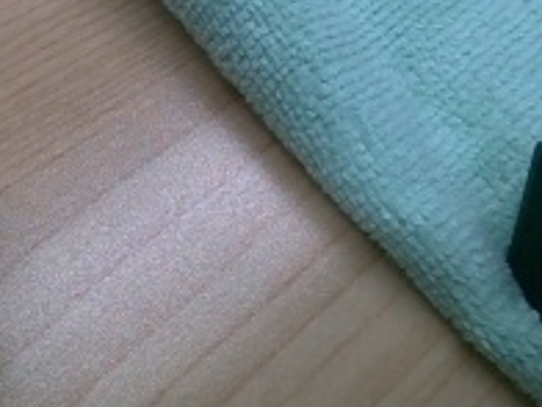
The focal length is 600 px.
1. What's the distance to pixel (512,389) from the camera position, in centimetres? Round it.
10 cm
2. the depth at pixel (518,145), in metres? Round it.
0.10 m
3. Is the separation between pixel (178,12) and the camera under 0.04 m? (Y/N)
N
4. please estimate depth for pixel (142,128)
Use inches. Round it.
4 in
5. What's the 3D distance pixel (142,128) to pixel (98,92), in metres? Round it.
0.01 m
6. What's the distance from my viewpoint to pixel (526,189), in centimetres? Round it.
9 cm
